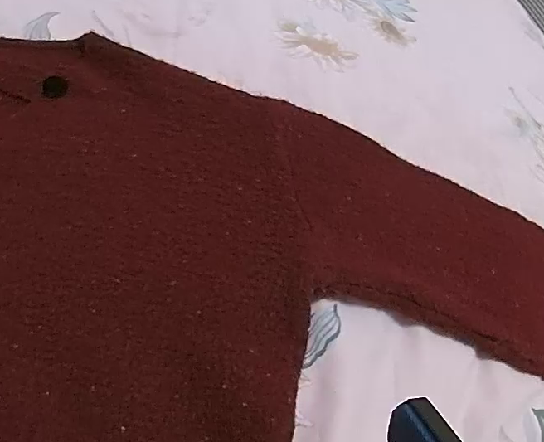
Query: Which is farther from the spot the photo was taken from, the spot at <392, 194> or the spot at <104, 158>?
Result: spot at <392, 194>
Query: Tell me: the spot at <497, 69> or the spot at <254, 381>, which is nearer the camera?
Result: spot at <254, 381>
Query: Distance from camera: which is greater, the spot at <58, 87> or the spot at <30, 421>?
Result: spot at <58, 87>
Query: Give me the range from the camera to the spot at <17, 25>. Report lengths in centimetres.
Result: 41.4
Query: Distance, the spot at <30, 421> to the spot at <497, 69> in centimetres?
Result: 66.9
